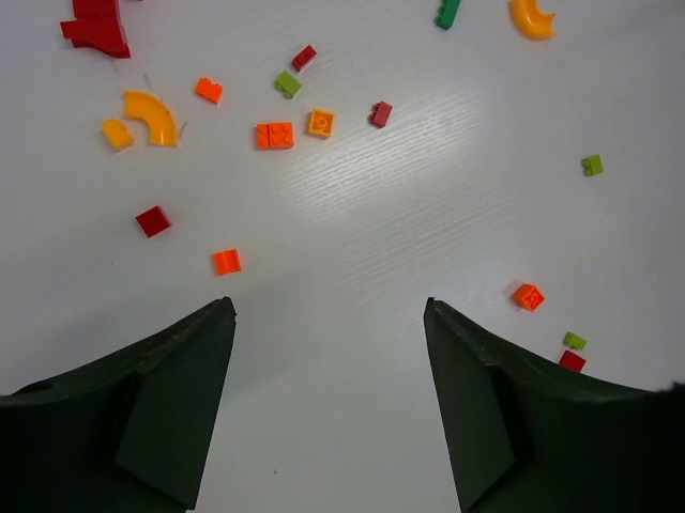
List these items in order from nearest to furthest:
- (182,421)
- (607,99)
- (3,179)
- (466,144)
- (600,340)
(182,421), (3,179), (466,144), (607,99), (600,340)

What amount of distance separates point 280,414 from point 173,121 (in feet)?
0.728

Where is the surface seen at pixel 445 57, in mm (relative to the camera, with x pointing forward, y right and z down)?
(314, 75, -151)

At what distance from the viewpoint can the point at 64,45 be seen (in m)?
0.259

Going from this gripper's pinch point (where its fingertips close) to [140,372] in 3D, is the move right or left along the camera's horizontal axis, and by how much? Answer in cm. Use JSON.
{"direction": "left", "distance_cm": 3.5}

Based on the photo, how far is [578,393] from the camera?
6.4 centimetres

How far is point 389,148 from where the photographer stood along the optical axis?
31.3 cm

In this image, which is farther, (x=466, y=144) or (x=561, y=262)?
(x=561, y=262)

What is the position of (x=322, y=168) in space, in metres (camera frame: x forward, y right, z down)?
(0.303, -0.017, -0.064)

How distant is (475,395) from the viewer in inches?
3.72

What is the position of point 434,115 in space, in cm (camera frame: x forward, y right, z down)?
(31.8, 6.6, -10.7)

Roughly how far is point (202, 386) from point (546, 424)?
0.299 ft

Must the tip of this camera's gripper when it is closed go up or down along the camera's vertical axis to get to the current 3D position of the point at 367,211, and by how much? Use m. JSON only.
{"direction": "up", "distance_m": 0.053}

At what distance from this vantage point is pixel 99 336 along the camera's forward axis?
28.2cm

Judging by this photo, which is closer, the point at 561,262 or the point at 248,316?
the point at 248,316

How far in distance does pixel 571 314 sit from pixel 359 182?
223 millimetres

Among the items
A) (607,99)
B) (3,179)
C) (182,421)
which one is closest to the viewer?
(182,421)

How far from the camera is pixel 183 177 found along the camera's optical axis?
0.283 m

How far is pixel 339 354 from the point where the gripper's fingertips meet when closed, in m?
0.182

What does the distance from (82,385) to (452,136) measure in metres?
0.303

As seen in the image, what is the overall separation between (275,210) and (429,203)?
118 mm

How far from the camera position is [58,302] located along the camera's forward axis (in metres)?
0.274

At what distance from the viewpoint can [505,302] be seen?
1.147ft

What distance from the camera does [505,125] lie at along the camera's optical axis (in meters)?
0.332

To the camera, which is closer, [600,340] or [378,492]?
[378,492]

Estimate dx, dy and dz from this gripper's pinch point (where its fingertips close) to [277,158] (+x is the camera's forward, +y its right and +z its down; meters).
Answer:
(0.146, -0.042, -0.088)

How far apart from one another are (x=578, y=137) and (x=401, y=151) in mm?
157
